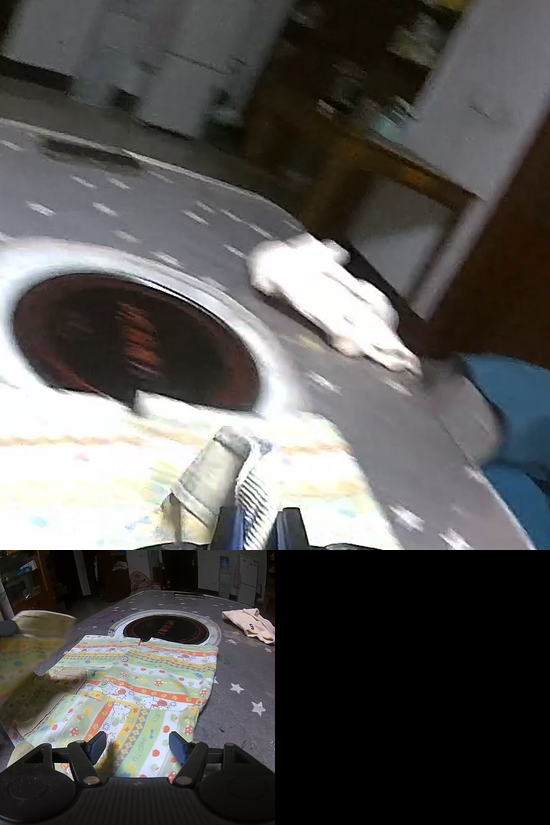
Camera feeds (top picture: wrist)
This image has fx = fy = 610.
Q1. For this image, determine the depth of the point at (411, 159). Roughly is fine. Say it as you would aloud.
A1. eight feet

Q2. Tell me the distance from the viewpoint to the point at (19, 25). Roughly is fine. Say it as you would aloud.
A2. fourteen feet

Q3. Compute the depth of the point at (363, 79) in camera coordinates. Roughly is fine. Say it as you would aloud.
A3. thirteen feet

